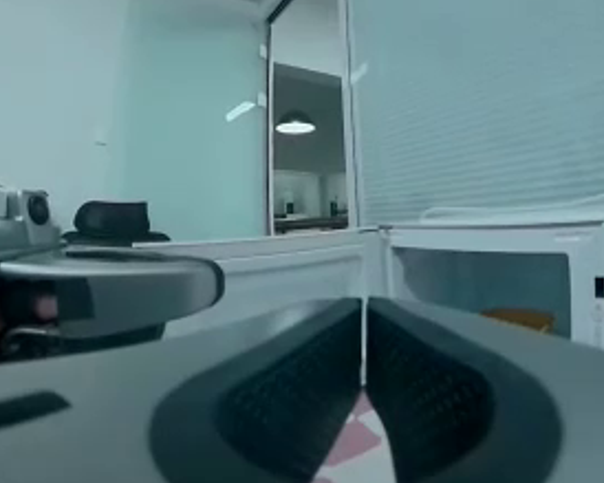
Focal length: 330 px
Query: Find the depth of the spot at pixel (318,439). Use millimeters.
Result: ~105 mm.
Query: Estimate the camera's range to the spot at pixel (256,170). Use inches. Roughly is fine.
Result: ~78 in.
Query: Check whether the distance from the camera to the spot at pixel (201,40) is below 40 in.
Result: No.
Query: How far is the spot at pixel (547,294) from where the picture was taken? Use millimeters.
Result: ~521 mm.
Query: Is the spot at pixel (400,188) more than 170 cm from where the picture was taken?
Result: No.
